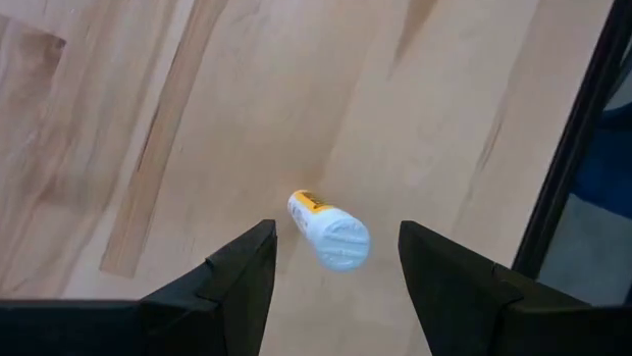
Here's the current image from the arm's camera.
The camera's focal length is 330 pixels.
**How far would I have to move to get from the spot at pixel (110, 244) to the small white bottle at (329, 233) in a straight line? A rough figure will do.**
13 cm

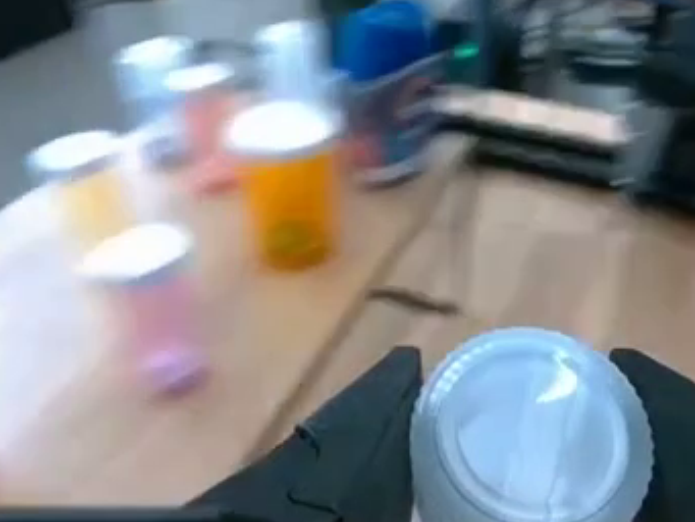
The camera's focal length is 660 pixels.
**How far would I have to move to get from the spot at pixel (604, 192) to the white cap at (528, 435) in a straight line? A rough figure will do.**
61 cm

